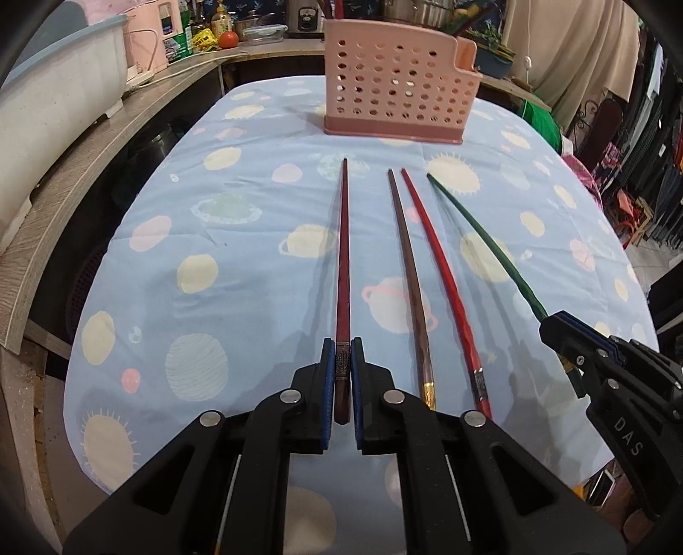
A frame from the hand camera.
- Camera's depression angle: 59°
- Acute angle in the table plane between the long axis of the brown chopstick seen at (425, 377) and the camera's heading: 7°
